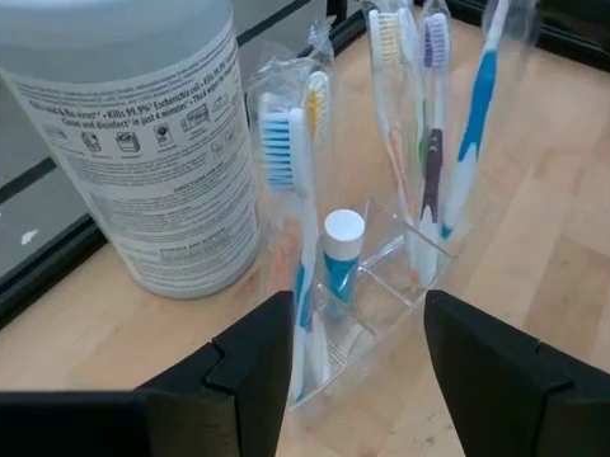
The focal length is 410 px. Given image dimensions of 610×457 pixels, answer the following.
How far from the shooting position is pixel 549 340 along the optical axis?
28.1 cm

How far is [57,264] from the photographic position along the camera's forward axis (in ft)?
0.985

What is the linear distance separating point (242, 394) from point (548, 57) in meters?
0.575

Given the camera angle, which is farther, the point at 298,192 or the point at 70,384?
the point at 70,384

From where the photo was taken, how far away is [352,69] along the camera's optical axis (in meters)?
0.469

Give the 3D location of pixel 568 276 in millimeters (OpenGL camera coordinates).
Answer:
(206, -37, -312)

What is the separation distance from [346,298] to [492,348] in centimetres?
20.9

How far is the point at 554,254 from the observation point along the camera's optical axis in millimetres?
324

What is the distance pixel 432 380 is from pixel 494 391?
8.41 inches

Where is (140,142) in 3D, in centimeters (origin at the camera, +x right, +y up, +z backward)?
(-7.0, 3.7, -17.9)

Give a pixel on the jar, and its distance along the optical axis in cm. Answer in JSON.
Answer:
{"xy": [118, 121], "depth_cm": 16.8}

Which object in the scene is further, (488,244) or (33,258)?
(488,244)

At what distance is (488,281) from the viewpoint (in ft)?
1.015

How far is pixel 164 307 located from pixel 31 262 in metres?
0.099

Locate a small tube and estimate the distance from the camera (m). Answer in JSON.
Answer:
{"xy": [342, 254], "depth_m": 0.230}

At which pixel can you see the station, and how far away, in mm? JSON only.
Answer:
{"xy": [380, 259], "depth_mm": 320}

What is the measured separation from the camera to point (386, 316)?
11.50 inches

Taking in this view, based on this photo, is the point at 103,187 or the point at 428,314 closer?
the point at 428,314

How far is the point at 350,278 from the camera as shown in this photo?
0.259 meters

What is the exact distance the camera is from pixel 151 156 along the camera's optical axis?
0.610ft
